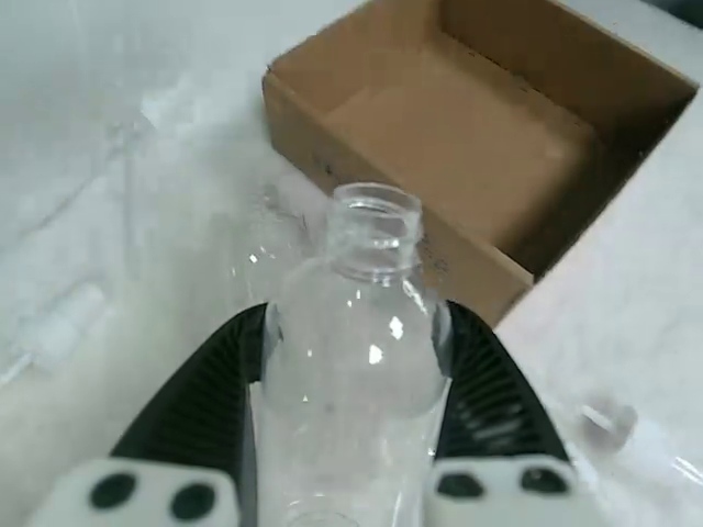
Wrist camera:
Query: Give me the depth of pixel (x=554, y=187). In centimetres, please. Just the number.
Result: 29.0
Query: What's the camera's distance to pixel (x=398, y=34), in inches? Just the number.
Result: 12.7
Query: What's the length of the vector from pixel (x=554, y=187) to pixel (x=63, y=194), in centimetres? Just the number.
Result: 27.2
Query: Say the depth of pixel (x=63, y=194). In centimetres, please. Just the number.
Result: 26.3
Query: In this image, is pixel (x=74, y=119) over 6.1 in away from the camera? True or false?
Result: True
